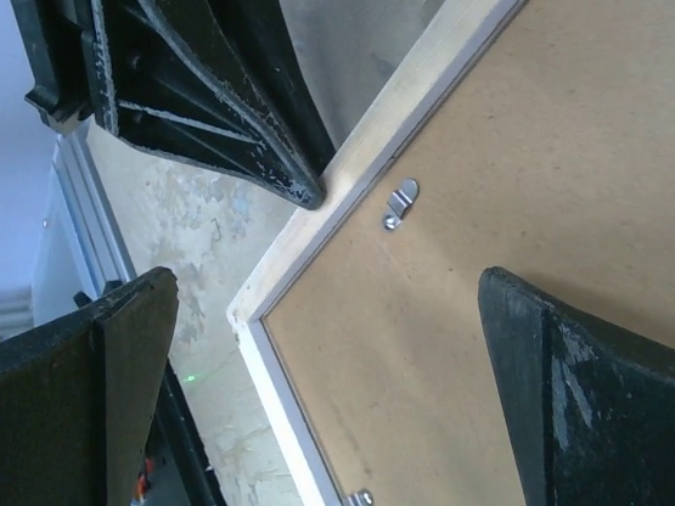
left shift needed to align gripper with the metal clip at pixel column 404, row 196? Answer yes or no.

no

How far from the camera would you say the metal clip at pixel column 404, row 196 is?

18.7 cm

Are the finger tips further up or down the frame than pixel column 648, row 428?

up

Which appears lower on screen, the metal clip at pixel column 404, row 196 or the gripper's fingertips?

the gripper's fingertips

